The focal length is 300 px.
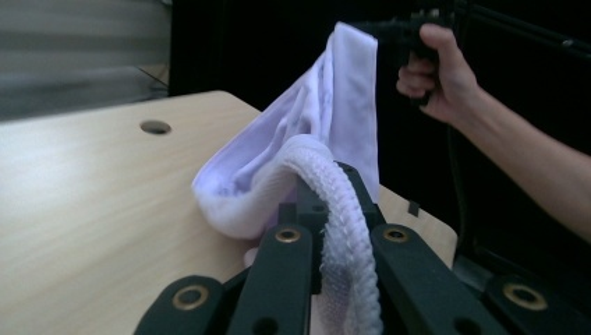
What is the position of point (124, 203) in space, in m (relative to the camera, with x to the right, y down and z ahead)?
(-0.210, 0.043, 0.369)

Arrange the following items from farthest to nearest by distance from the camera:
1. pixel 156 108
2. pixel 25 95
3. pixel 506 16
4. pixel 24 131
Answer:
pixel 25 95, pixel 506 16, pixel 156 108, pixel 24 131

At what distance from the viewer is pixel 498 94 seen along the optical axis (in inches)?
38.70

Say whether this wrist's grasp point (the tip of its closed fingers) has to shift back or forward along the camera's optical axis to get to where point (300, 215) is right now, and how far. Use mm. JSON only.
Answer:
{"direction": "back", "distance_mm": 32}

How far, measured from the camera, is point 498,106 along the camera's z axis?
370 mm

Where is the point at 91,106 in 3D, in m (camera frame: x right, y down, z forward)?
(-1.120, -0.334, 1.645)

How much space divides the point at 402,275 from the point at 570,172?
42.9 centimetres

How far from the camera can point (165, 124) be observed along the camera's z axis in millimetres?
538

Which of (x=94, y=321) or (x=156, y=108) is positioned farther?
(x=156, y=108)

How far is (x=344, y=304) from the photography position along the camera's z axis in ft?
0.25

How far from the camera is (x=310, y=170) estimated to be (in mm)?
99

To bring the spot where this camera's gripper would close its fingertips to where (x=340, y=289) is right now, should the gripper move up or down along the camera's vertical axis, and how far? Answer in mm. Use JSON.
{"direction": "down", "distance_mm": 23}

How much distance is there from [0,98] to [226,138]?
5.145 ft

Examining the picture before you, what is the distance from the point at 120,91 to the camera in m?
1.87

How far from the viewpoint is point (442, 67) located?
0.35 metres

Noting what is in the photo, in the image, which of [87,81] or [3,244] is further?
[87,81]

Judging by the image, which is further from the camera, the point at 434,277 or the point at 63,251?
the point at 63,251

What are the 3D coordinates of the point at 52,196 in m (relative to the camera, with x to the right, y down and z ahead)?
(-0.280, 0.033, 0.345)

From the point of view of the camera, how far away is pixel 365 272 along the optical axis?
69mm

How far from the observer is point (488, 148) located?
0.39 meters

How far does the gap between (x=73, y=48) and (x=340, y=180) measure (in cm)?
175.1

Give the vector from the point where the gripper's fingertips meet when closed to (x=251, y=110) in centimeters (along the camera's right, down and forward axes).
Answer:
(-11.1, -13.8, 58.5)

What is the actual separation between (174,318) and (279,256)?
0.02 m

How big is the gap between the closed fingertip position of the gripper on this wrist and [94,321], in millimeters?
263

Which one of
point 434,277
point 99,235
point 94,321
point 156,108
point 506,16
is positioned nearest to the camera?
point 434,277

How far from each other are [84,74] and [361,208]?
226.9 centimetres

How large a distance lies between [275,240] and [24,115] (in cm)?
186.5
